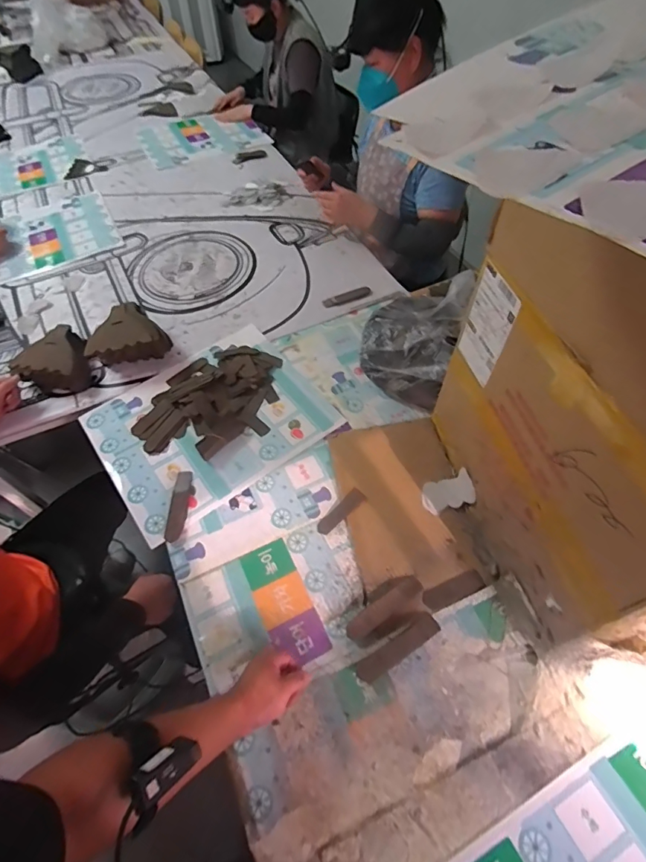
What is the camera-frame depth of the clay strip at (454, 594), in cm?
72.5
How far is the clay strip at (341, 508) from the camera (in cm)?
81.1
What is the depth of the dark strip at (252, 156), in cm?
158.9
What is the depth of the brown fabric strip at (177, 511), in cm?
82.8
